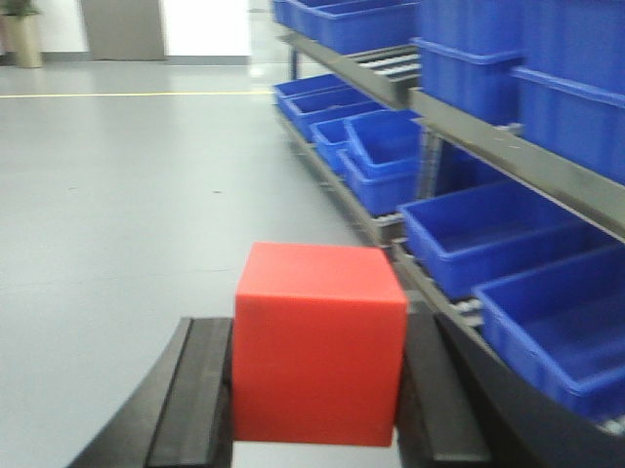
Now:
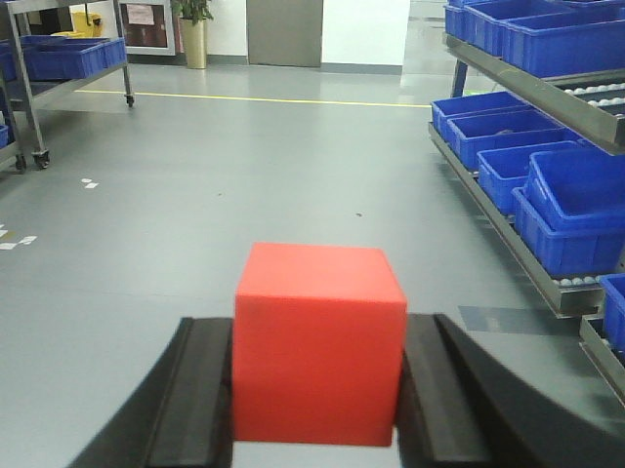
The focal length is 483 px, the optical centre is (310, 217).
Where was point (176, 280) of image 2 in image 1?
[40, 270]
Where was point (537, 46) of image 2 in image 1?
[338, 28]
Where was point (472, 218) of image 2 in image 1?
[318, 185]
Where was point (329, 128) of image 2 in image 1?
[183, 118]
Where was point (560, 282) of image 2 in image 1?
[378, 219]
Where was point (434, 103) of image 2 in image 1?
[274, 87]
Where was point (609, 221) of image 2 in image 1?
[406, 166]
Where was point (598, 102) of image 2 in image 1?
[385, 74]
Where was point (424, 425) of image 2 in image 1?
on the gripper
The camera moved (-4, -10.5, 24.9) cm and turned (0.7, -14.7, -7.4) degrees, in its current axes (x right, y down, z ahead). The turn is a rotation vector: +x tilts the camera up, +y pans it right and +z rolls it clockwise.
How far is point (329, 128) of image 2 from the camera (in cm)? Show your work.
In image 1: (183, 118)
Lens distortion: small
Corrected for the turn = (183, 118) rotated by (-0.7, 14.7, 7.4) degrees = (322, 120)
Disparity in y = 120 − 128 = -8 px, too small to triangulate
Estimated depth ≈ 354.4 cm
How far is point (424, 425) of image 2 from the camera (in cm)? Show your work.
In image 1: it moves with the camera, so can't triangulate
Estimated depth ≈ 9.9 cm
